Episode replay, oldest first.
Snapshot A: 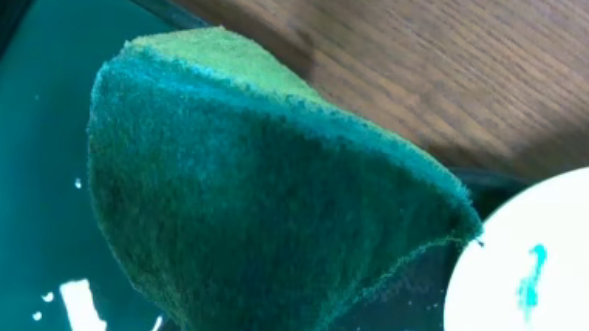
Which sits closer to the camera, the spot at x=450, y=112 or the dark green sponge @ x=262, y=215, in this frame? the dark green sponge @ x=262, y=215
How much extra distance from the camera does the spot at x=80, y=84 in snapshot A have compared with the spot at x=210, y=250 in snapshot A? 0.232 m
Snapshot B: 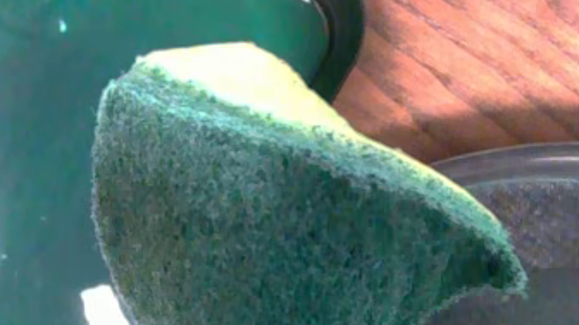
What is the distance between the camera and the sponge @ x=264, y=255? 0.070 m
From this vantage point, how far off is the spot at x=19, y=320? 0.232 m
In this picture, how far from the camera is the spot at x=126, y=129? 0.077 m
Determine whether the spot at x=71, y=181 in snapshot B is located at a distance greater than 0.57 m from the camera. nope
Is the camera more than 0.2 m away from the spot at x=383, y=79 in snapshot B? yep
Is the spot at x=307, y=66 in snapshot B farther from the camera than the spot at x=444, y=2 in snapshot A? nope
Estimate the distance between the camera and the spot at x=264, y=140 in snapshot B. 0.070 m
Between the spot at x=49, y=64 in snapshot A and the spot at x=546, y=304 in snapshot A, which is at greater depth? the spot at x=546, y=304 in snapshot A
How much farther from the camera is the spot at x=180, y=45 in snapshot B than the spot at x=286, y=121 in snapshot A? 0.161 m
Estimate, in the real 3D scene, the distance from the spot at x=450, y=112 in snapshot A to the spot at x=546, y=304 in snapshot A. 0.146 m
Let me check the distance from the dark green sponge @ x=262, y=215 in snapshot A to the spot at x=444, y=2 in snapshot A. 0.309 m
